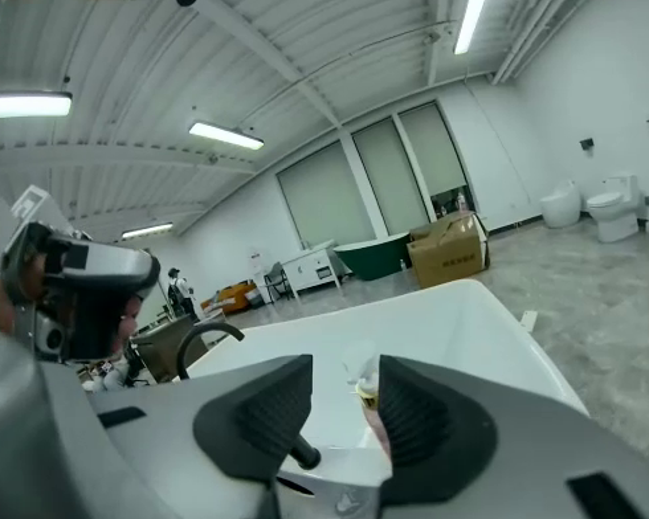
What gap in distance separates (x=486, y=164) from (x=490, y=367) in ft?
12.136

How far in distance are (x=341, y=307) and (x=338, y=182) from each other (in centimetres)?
247.9

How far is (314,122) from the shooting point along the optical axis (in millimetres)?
3292

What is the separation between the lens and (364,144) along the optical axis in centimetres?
350.4

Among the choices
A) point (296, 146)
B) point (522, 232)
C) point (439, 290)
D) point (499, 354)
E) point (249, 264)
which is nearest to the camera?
point (499, 354)

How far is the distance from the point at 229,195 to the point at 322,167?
253.8 centimetres

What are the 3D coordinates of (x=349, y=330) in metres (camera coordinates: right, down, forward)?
(0.123, 0.368, 1.001)

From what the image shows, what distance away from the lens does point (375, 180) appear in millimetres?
3591

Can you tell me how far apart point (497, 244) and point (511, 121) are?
2.313 meters

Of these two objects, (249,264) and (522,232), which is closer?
(522,232)

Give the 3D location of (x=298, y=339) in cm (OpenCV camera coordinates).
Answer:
(-15.2, 45.7, 110.7)

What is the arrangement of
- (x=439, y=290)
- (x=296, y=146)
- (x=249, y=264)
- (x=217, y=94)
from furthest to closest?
(x=249, y=264) → (x=296, y=146) → (x=217, y=94) → (x=439, y=290)

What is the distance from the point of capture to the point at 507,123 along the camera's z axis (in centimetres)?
225.3

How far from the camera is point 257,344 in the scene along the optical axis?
123.3cm

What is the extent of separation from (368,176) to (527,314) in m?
3.357

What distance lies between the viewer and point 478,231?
1.749 metres

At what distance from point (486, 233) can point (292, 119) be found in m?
3.322

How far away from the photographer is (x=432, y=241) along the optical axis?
209.9 cm

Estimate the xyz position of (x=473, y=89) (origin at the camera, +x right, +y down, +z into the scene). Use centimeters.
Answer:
(257.3, -308.1, 236.2)

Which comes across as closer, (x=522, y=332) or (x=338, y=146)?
(x=522, y=332)

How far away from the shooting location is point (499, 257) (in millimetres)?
1955

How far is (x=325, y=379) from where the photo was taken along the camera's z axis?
1049 mm

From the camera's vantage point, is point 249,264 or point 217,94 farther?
point 249,264
